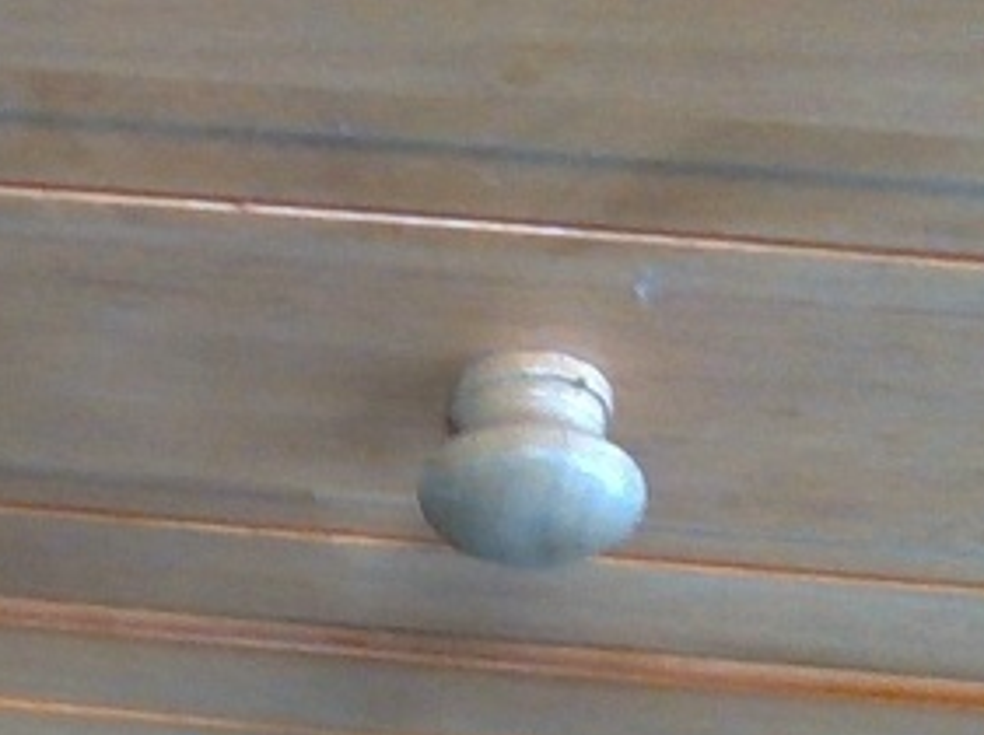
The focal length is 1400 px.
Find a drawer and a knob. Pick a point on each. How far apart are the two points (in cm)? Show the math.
Drawer: at (57, 722), depth ≈ 28.0 cm
Knob: at (534, 491), depth ≈ 15.4 cm
Difference in the image plane ≈ 9.3 cm
Depth difference = 28.0 − 15.4 = 12.6 cm
Distance = √(difference in the image plane² + depth difference²) = √(9.3² + 12.6²) = 15.7 cm
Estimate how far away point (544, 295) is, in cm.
15.0
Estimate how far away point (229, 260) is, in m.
0.15
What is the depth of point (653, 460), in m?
0.18
